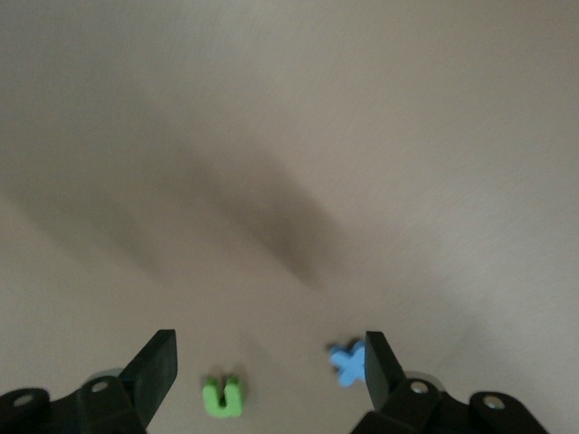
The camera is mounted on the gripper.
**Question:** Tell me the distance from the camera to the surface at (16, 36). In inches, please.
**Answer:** 7.2

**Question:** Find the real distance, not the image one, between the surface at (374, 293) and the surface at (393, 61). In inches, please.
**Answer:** 5.0

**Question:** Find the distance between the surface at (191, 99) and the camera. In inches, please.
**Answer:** 7.3

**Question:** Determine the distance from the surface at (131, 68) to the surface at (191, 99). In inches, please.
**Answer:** 1.4

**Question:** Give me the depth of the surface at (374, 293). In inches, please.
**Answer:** 8.1

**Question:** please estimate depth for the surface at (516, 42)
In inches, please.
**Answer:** 6.8

